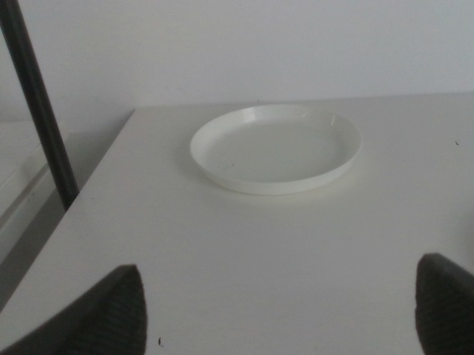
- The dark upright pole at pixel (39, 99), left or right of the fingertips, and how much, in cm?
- 20.9 cm left
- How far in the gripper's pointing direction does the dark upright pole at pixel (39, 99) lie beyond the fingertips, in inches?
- 11.9 in
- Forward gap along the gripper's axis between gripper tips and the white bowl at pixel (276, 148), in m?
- 0.390 m
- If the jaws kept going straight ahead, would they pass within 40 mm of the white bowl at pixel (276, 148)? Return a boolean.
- false
